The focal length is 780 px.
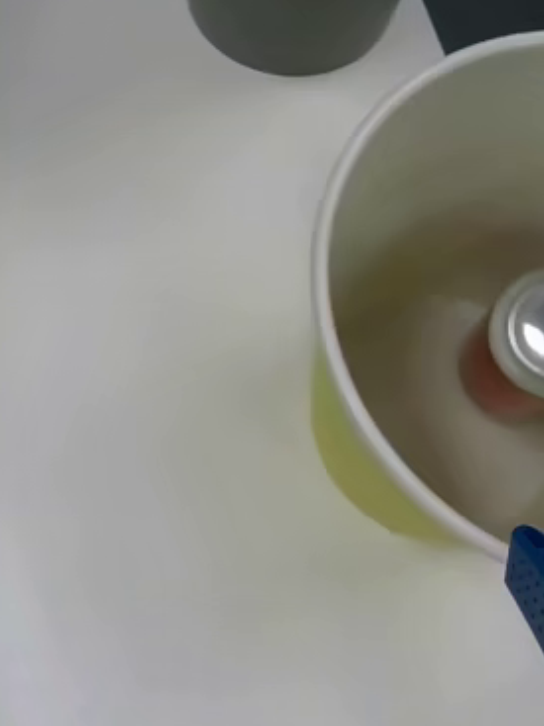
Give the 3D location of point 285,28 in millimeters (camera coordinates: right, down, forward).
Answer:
(9, -221, 506)

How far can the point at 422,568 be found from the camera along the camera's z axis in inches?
18.62

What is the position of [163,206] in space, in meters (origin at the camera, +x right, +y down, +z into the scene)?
(-0.075, -0.107, 0.528)

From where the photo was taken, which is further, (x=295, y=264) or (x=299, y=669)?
(x=295, y=264)

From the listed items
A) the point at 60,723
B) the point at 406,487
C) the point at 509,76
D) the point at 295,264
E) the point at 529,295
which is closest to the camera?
the point at 406,487

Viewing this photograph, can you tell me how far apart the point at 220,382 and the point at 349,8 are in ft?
0.835

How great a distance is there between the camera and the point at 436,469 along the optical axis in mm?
473

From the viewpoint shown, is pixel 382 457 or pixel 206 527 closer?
pixel 382 457

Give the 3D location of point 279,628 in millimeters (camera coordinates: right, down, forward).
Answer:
(4, 154, 459)

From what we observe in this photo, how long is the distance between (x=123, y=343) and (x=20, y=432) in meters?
0.085

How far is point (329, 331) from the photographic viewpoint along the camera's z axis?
0.263 m

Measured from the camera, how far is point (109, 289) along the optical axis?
20.03 inches

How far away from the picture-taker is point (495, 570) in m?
0.474

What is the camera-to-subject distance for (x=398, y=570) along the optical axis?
47.2 centimetres

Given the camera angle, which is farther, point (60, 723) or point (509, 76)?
point (60, 723)

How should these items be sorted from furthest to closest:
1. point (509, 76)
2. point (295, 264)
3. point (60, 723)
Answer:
point (295, 264), point (60, 723), point (509, 76)

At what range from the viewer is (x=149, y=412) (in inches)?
19.21

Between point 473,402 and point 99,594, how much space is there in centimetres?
25.2

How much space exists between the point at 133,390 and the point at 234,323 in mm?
78

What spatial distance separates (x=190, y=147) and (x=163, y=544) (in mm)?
272

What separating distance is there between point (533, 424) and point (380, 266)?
0.142m

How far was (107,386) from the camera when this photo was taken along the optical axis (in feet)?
1.609

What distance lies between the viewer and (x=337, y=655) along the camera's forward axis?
17.98 inches
